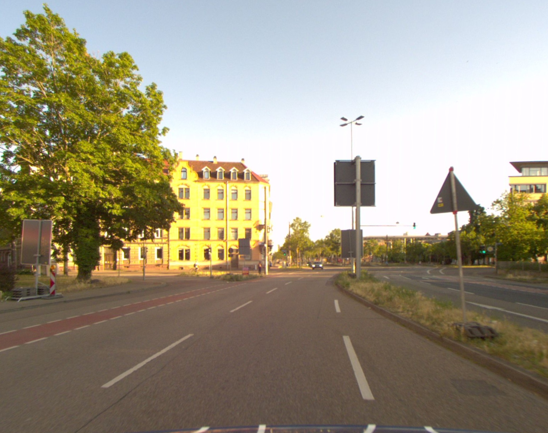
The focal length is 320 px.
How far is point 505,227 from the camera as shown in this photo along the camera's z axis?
37.9 meters

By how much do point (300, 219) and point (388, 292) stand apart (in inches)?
2328

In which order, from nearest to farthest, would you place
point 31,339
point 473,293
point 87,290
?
1. point 31,339
2. point 473,293
3. point 87,290

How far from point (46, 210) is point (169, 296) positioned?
10.9 m

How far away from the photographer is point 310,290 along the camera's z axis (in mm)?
17473

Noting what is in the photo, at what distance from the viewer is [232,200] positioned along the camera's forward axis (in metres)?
56.4

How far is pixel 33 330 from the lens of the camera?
26.5 feet

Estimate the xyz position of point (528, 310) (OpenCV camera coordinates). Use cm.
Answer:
(803, 301, 1021)

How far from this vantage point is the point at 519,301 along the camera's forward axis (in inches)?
498

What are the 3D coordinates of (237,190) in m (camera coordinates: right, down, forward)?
(-6.54, -4.21, 57.23)

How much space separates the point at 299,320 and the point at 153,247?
49.0 metres

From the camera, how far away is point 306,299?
43.0 feet

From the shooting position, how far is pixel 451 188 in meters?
5.84

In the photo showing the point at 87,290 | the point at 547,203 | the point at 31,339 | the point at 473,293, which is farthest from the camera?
the point at 547,203

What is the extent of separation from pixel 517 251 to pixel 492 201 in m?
6.32

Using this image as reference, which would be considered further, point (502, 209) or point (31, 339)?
point (502, 209)

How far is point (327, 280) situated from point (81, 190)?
17734 millimetres

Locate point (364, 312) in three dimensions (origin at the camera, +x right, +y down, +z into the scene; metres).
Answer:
(2.76, 2.96, 9.75)

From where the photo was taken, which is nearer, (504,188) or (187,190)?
(504,188)

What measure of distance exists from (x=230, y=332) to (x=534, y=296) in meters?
14.7

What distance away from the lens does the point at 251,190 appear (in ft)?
188

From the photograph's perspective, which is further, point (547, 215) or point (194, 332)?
point (547, 215)

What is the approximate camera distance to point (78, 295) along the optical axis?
623 inches
